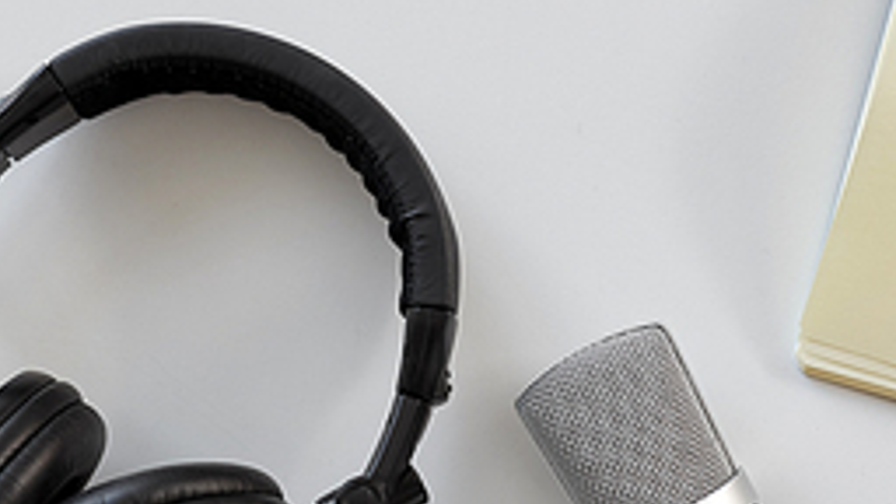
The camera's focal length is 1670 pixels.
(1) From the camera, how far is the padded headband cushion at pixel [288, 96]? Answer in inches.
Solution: Approx. 18.6 in
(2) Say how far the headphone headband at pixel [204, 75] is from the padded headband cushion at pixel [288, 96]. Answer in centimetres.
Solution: Approx. 2.5 cm
